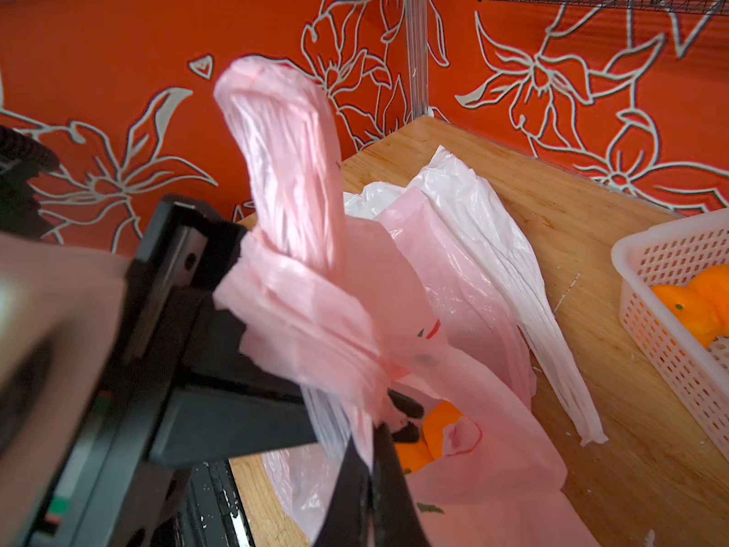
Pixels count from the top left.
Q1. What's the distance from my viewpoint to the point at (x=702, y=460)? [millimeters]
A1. 293 mm

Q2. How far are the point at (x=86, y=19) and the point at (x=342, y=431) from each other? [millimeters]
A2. 647 mm

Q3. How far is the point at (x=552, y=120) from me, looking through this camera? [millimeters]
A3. 588 mm

